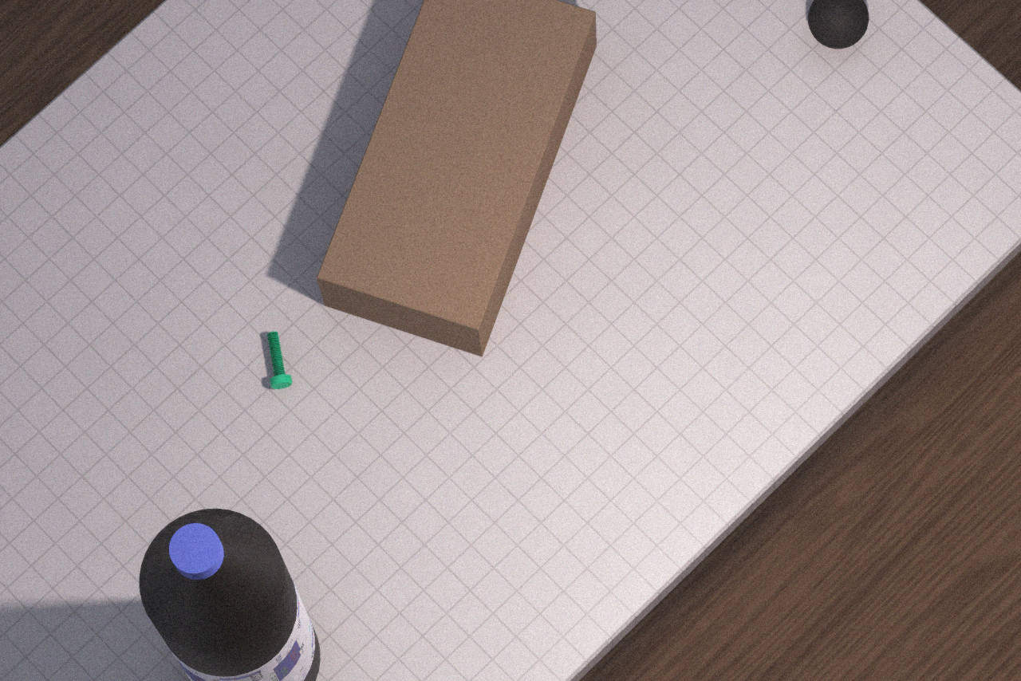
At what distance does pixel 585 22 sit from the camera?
2.21 meters

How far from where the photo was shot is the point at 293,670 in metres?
2.06

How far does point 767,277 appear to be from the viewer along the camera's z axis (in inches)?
87.25

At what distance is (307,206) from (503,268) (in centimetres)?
16.2

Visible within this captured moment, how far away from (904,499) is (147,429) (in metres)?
0.97

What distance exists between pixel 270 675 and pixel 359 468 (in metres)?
0.21

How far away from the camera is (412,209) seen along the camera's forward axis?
7.132 ft

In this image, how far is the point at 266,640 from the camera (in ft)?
6.38

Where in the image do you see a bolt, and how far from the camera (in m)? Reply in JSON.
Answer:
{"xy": [277, 364], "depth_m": 2.199}

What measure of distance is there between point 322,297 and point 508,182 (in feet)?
0.50

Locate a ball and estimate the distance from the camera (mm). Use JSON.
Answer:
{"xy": [837, 21], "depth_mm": 2228}

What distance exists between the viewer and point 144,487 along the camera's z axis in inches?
86.12

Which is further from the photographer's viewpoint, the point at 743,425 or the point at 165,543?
the point at 743,425

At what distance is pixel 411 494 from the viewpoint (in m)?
2.18

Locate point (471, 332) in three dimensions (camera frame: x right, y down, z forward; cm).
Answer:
(-2.6, -0.5, 215.9)

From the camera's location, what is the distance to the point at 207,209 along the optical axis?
2246 mm

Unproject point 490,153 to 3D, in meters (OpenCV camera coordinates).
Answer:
(-0.013, -0.128, 2.184)

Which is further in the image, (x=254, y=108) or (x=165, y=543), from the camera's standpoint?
(x=254, y=108)
